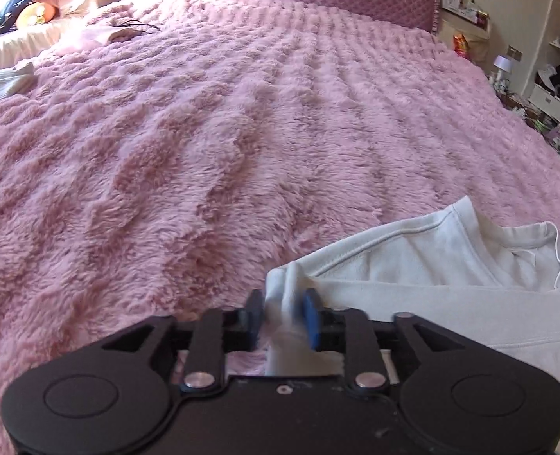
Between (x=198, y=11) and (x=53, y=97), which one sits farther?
(x=198, y=11)

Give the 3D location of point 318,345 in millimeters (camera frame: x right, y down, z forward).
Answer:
(14, 42, 98)

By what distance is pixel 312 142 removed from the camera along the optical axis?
0.294 meters

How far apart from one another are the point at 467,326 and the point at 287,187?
16.6cm

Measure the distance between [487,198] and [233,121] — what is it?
30.2cm

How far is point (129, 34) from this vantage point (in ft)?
2.464

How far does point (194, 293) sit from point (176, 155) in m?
0.139

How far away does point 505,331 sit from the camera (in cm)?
14.5

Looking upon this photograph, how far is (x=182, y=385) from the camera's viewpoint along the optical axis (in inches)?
2.24

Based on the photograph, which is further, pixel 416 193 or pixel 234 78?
pixel 234 78

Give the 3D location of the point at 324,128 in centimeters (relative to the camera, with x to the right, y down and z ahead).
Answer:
(5.1, -11.5, 32.3)

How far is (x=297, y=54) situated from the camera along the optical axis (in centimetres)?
63.8

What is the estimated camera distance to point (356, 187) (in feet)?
0.794

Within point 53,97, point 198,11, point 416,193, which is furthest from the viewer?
point 198,11

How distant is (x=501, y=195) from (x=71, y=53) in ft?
3.613

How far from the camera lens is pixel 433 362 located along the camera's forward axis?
6.1 centimetres

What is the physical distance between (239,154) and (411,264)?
169 millimetres

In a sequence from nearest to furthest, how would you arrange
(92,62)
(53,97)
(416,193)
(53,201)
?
1. (53,201)
2. (416,193)
3. (53,97)
4. (92,62)

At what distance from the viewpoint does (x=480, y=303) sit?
16.1 cm

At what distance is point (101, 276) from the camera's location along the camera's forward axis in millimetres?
149

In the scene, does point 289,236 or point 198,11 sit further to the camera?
point 198,11

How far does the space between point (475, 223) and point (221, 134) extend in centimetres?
24.6

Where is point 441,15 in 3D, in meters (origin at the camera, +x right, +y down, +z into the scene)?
(1.043, -1.378, 1.297)
